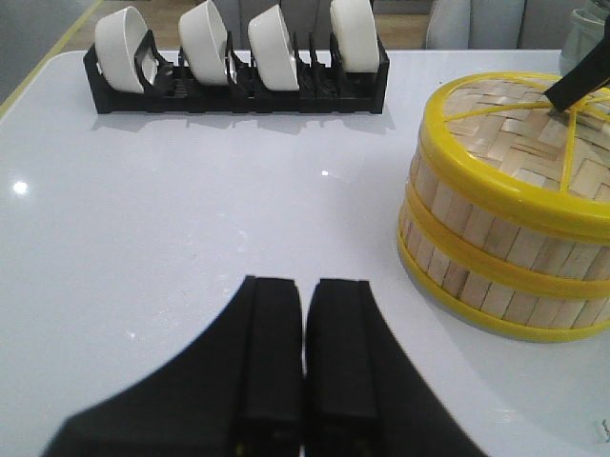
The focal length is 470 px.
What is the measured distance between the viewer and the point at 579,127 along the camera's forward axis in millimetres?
357

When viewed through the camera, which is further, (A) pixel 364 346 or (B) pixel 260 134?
(B) pixel 260 134

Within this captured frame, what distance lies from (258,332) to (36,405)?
1.093ft

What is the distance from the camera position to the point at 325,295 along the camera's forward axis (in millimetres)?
103

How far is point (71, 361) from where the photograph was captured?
0.366m

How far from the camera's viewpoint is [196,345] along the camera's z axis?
8.3 centimetres

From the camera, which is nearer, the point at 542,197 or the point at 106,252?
the point at 542,197

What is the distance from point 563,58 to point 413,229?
51.6 cm

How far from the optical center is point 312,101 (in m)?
0.665

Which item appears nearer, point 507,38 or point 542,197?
point 542,197

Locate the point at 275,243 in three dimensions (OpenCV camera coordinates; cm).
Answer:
(-3.0, 3.7, 47.4)

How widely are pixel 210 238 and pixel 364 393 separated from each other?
0.414 m

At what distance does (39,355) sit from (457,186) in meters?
0.349

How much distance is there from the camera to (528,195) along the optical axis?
31.7 cm

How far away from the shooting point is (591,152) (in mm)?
340

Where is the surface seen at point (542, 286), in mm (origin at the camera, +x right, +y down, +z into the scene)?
(178, 59, 353)

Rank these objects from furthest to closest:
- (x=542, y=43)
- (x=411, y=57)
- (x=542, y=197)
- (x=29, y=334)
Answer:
(x=542, y=43), (x=411, y=57), (x=29, y=334), (x=542, y=197)

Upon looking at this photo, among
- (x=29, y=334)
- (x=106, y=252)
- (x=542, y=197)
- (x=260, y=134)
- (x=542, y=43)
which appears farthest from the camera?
(x=542, y=43)

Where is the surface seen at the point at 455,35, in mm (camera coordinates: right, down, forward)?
(298, -343, 941)

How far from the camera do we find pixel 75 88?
0.710 meters

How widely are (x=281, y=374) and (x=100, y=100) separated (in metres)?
0.653

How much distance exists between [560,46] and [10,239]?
1.002 meters

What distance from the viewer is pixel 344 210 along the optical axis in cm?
51.7
